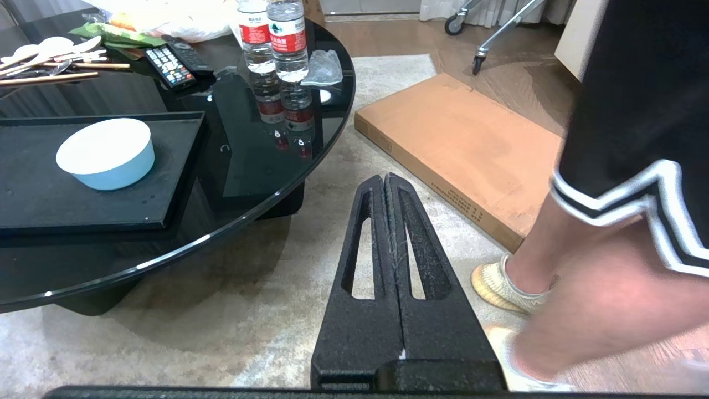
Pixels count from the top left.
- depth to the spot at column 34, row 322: 81.5cm
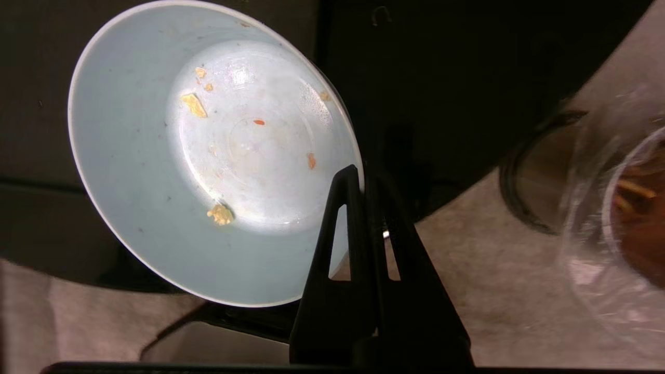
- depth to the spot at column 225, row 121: 18.0cm
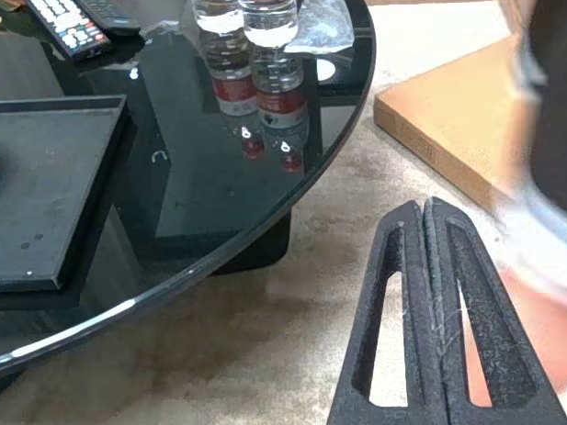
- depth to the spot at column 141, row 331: 97.2cm
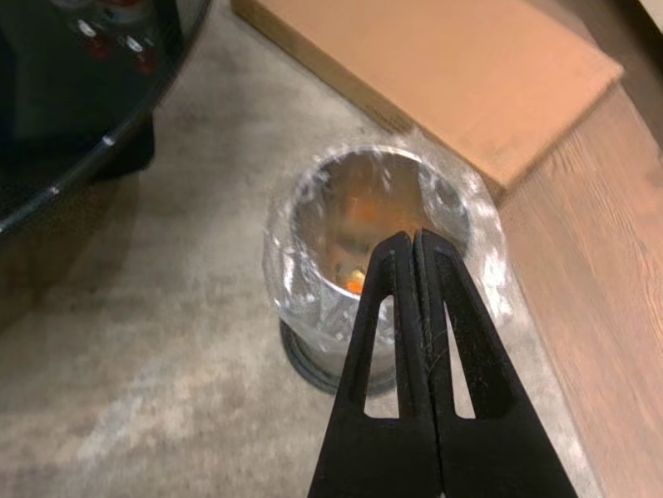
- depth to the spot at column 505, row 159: 93.4cm
